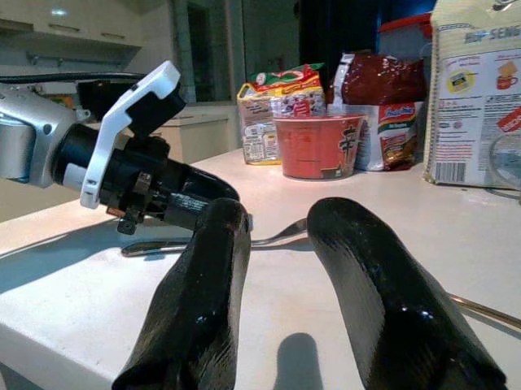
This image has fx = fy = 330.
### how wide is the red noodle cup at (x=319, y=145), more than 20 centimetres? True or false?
False

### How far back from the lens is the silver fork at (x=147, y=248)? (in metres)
Roughly 0.254 metres from the viewpoint.

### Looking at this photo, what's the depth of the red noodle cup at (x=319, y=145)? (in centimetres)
I'd estimate 42.9 centimetres.

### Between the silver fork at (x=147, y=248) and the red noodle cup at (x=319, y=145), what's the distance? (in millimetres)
Looks like 261 millimetres.

